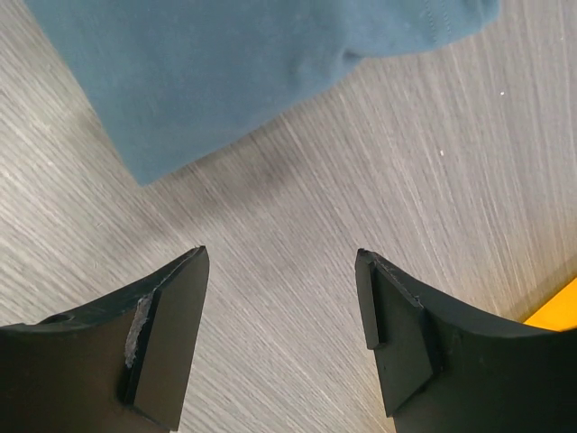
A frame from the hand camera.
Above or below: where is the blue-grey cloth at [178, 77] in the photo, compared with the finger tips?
Above
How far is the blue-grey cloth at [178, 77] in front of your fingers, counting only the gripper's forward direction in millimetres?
67 mm
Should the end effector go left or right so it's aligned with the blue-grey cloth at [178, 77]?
Left
